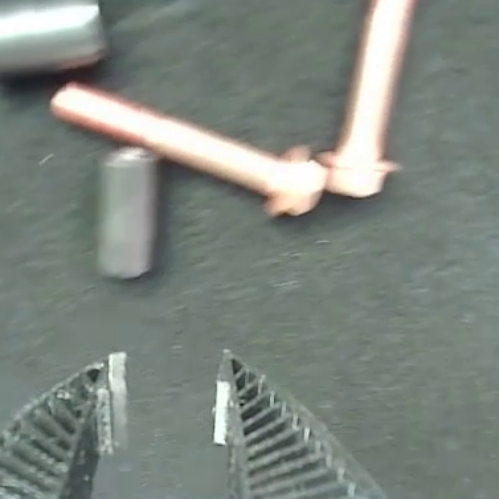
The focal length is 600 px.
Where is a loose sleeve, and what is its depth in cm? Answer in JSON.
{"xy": [127, 212], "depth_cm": 16.8}
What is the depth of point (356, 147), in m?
0.153
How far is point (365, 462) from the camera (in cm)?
20.6
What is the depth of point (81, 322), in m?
0.188
